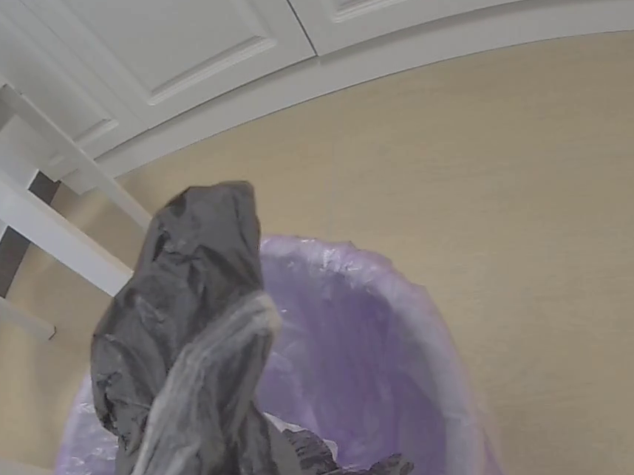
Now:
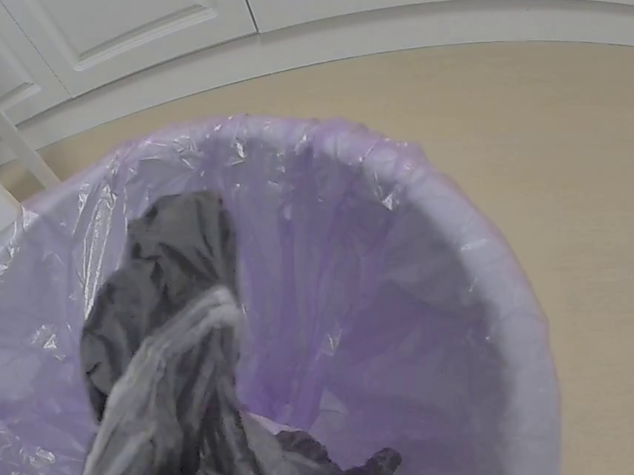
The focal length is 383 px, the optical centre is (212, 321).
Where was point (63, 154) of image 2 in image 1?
[144, 180]
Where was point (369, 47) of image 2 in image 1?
[426, 57]
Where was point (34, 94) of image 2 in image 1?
[112, 129]
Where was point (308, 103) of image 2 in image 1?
[371, 123]
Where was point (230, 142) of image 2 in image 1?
[294, 258]
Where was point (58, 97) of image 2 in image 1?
[135, 129]
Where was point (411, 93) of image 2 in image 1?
[470, 106]
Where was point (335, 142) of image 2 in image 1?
[369, 271]
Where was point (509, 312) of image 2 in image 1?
[465, 419]
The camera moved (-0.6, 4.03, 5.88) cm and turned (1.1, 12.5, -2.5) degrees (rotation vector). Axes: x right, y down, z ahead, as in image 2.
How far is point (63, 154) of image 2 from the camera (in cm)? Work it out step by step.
Same point in image 1: (144, 180)
Lens distortion: too large to triangulate
Depth: about 76.9 cm
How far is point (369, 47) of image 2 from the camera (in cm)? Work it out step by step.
Same point in image 1: (426, 57)
Lens distortion: too large to triangulate
Depth: about 53.3 cm
